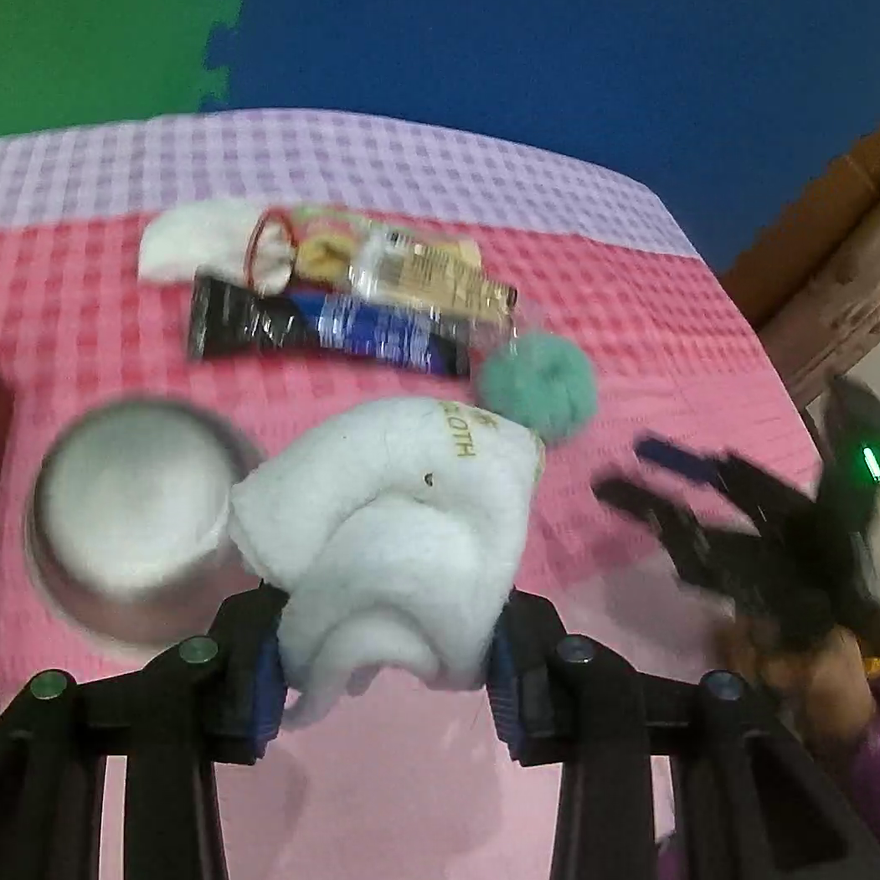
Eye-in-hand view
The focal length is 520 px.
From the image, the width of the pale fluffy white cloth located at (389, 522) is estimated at 5.7 centimeters.
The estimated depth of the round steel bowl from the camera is 16.9 centimeters.
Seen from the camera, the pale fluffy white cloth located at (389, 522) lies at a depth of 9.9 centimeters.
